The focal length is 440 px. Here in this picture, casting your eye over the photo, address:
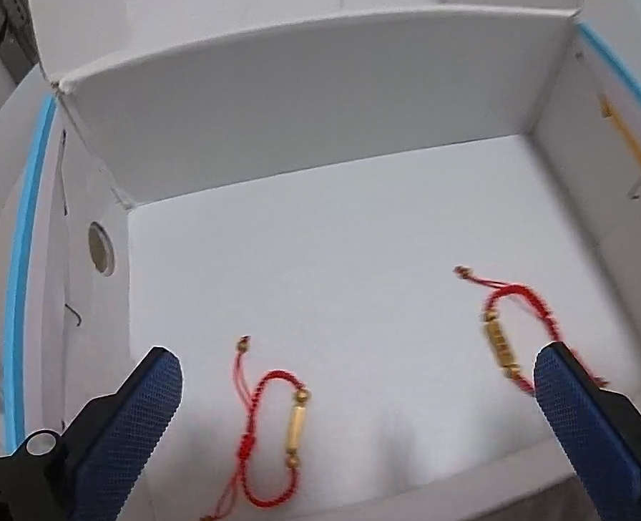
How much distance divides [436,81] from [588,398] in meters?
0.235

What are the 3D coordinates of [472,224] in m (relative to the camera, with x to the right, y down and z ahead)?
(0.103, -0.024, 0.287)

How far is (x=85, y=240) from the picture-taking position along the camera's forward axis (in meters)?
0.224

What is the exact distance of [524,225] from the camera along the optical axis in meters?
0.285

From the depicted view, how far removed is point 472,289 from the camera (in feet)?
0.870

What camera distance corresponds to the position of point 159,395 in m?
0.102

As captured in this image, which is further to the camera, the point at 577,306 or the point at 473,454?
the point at 577,306

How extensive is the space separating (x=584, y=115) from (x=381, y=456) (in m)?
0.256

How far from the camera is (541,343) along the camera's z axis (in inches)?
9.66

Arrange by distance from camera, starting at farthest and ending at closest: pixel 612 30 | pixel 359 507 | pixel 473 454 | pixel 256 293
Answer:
pixel 612 30 > pixel 256 293 > pixel 473 454 > pixel 359 507

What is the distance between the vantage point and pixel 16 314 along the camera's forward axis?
0.144 m

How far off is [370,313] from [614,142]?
0.634 ft

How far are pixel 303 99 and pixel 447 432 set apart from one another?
213 mm

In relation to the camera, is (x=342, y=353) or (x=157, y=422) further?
(x=342, y=353)

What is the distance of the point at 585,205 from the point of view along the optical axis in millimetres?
279

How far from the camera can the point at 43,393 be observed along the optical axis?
148mm

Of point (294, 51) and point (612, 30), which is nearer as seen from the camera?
point (294, 51)

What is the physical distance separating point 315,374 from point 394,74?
0.186 metres

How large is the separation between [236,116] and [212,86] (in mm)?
28

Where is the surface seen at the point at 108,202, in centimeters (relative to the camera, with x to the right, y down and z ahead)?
(-14.2, -3.6, 26.9)

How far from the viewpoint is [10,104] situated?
0.394 meters

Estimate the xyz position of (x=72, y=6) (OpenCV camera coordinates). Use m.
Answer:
(-0.173, -0.166, 0.227)

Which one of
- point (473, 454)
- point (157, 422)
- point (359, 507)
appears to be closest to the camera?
point (157, 422)
